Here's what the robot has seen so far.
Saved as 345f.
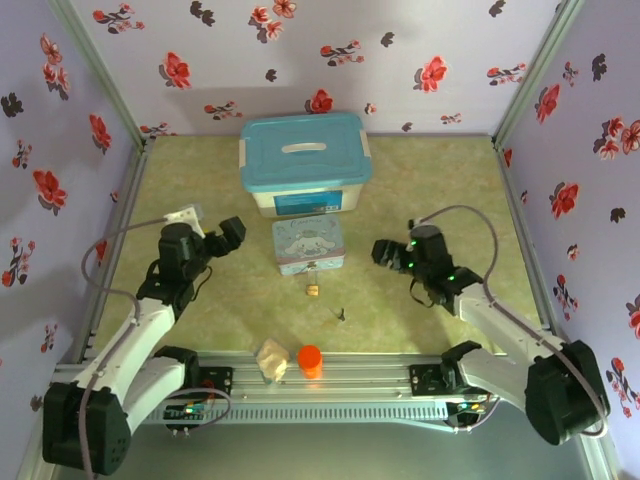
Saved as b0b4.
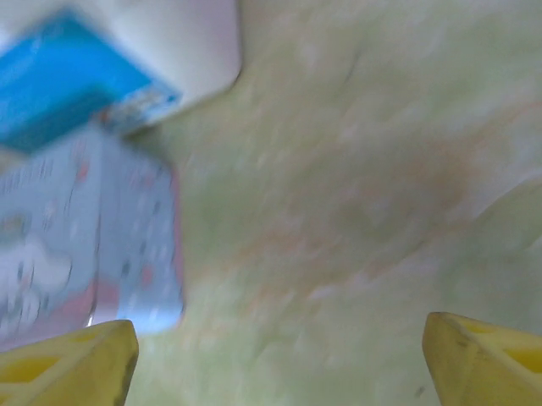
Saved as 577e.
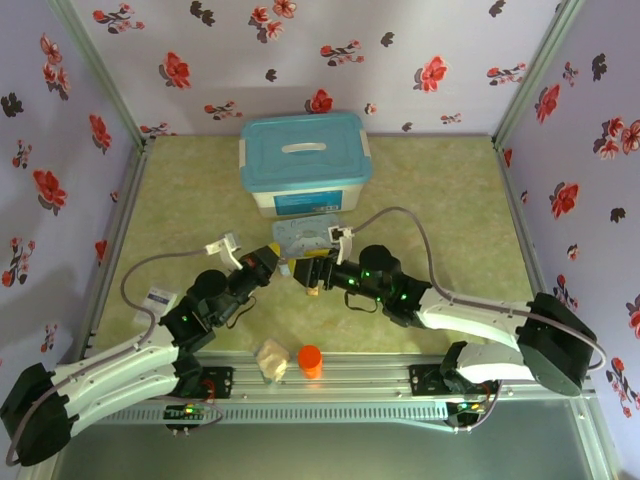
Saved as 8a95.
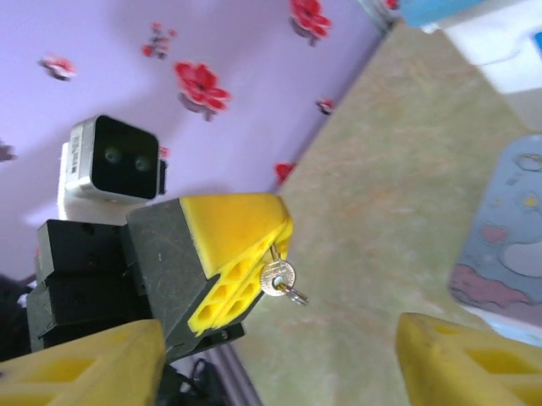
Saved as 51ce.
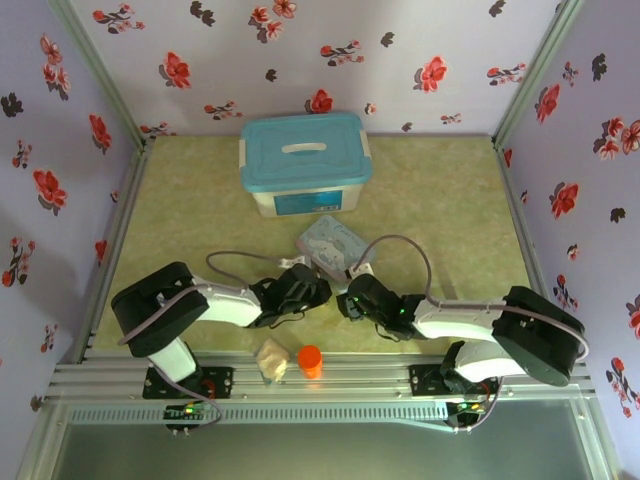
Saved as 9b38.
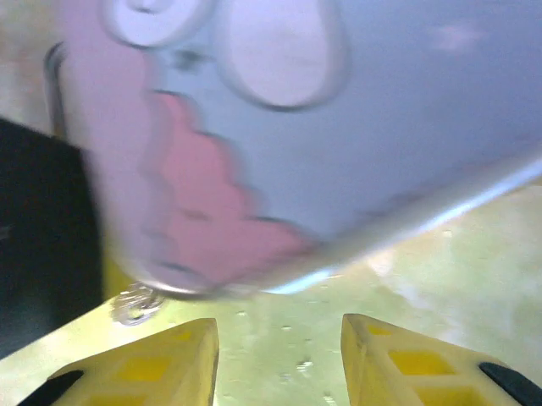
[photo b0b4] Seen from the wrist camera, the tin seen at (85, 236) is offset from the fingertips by 11 cm left.
